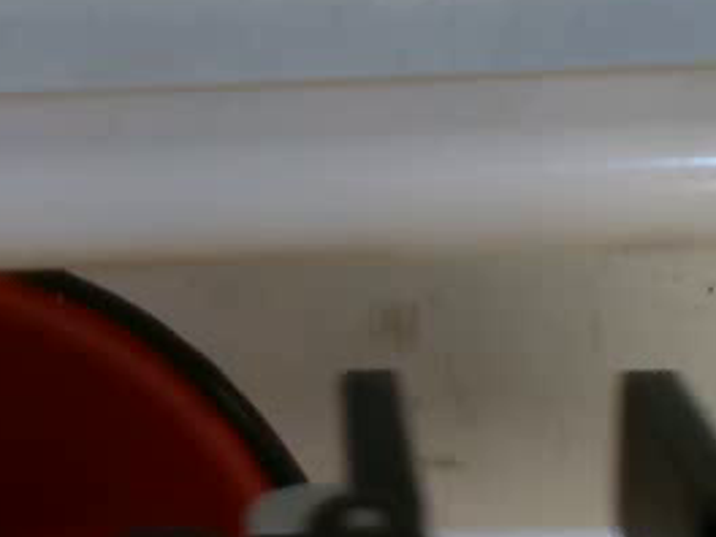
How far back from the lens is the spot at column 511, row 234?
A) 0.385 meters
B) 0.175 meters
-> B
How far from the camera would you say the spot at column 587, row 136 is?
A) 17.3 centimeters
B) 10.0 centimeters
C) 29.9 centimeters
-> A
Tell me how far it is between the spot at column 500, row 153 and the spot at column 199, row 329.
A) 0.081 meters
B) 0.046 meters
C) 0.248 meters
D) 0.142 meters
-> D
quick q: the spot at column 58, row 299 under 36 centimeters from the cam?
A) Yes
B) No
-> A
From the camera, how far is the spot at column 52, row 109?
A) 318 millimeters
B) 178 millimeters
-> B
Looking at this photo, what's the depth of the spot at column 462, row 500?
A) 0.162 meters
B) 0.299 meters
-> B
